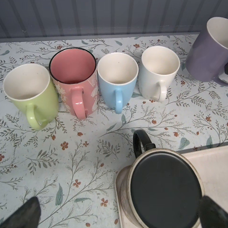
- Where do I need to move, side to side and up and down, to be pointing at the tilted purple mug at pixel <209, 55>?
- Right 169 mm; up 46 mm.
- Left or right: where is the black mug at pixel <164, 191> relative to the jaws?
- Right.
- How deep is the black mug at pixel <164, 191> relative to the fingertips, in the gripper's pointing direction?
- 80 mm.
